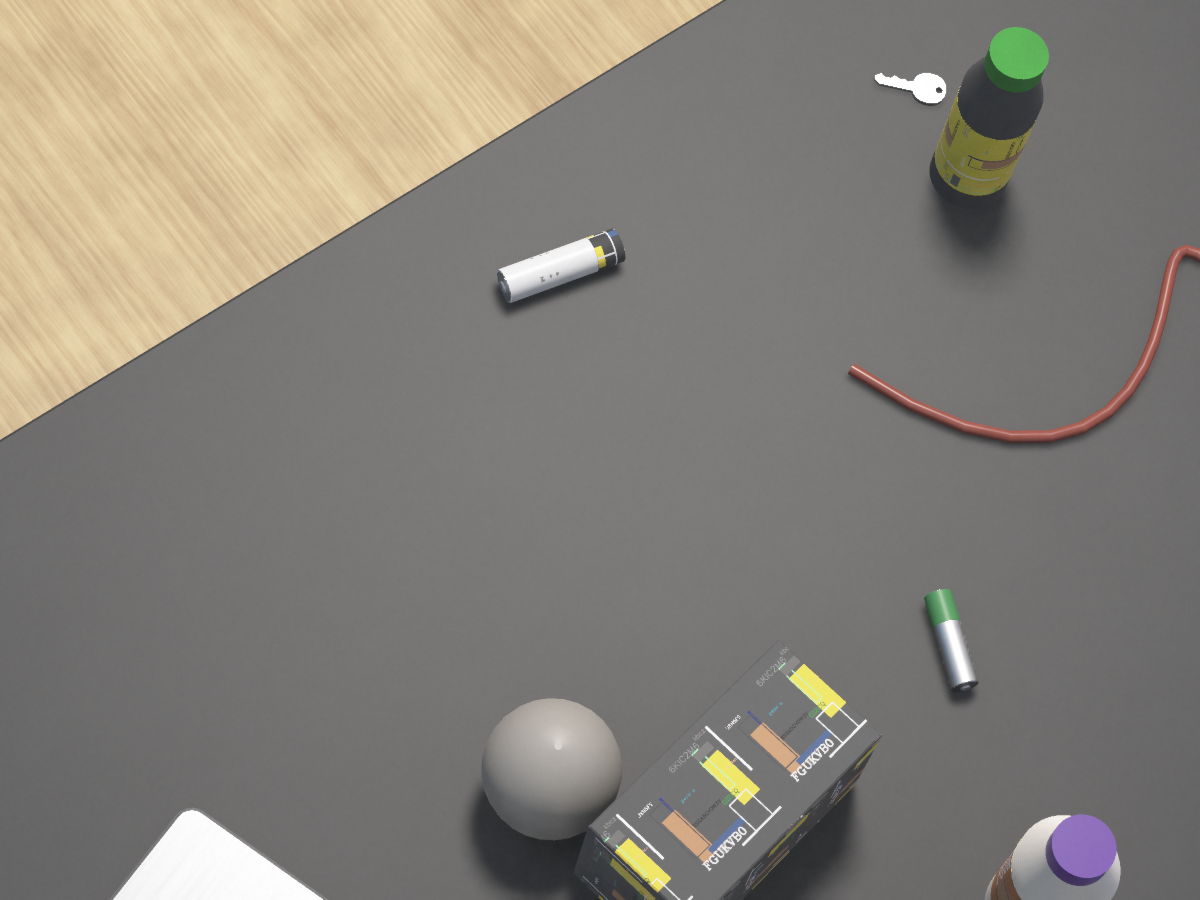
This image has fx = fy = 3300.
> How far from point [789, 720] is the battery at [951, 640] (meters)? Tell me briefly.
roughly 0.13 meters
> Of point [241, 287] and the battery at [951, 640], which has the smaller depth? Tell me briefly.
Looks like the battery at [951, 640].
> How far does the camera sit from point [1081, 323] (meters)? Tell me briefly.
Estimated at 1.73 meters.
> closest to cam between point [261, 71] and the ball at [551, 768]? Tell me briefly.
Should be the ball at [551, 768].
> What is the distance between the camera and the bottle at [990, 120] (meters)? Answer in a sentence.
I'd say 1.67 meters.
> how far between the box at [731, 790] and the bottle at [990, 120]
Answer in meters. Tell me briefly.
~0.38 meters
